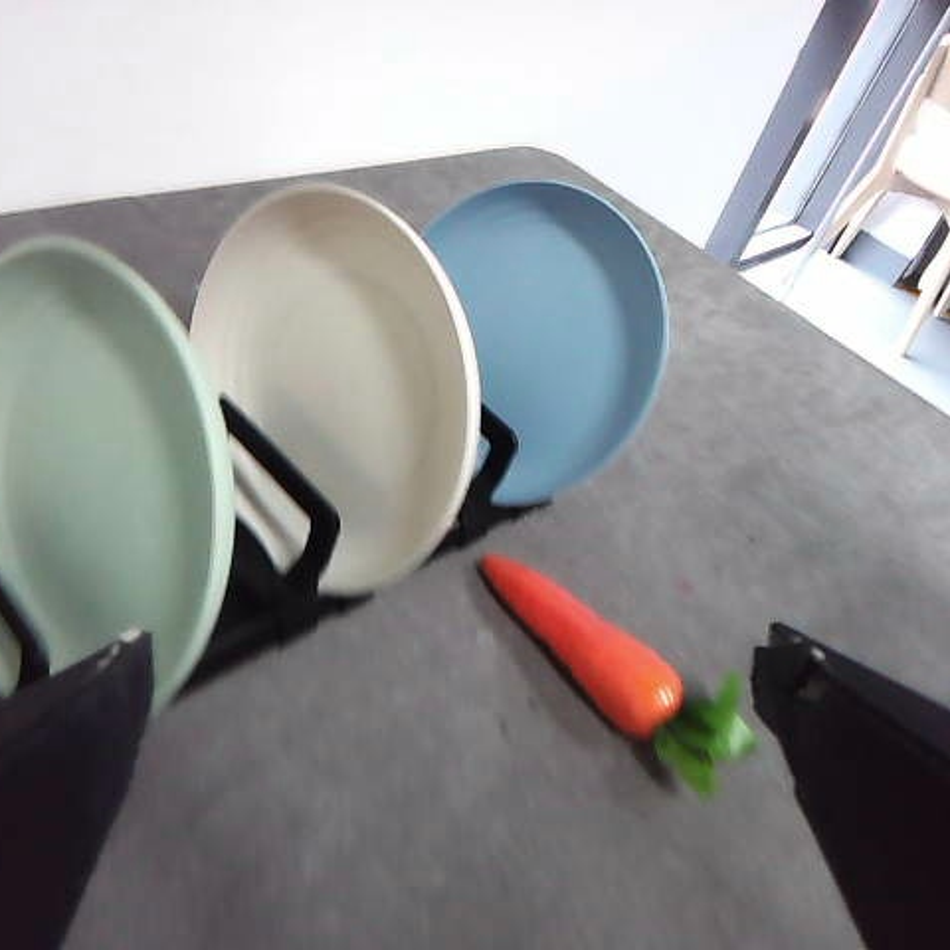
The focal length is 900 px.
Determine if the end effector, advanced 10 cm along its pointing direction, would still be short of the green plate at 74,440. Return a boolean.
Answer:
true
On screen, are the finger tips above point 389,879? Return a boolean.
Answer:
true
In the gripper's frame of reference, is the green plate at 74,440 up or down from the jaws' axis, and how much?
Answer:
down 5.6 cm
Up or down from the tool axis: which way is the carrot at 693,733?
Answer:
down
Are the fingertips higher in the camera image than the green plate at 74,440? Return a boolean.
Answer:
false
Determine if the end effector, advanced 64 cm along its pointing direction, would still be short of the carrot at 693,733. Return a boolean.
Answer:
false
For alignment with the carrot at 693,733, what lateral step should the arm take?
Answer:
right 12.1 cm
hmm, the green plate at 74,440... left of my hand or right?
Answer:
left
